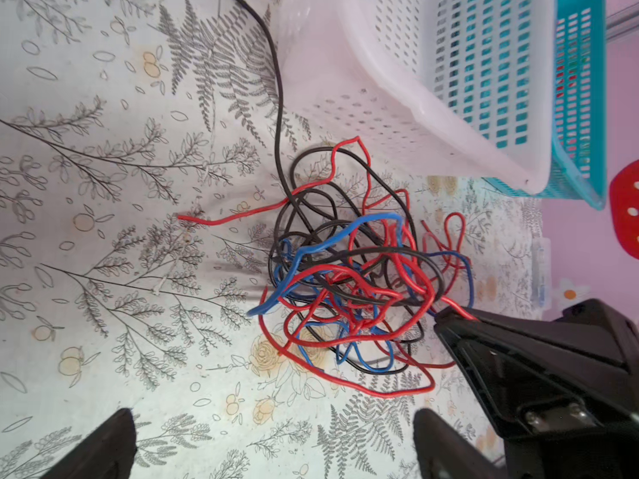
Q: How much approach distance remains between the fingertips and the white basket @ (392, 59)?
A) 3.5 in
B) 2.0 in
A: A) 3.5 in
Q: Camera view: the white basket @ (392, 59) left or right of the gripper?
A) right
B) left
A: A) right
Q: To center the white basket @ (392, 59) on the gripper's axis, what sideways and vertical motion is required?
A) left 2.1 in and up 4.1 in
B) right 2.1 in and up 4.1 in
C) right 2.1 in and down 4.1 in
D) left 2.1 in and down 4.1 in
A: B) right 2.1 in and up 4.1 in
